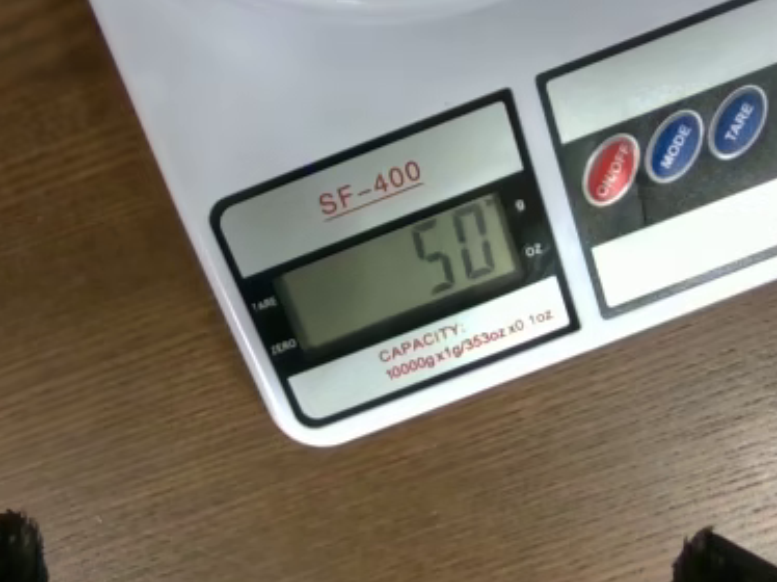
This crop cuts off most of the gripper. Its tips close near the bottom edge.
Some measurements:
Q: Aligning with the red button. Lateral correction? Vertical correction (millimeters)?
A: right: 53; up: 39
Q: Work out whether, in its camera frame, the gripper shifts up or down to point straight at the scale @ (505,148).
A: up
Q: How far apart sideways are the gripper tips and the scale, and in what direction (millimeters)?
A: right: 30
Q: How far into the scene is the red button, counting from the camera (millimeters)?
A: 147
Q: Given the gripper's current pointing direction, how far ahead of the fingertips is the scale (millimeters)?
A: 76
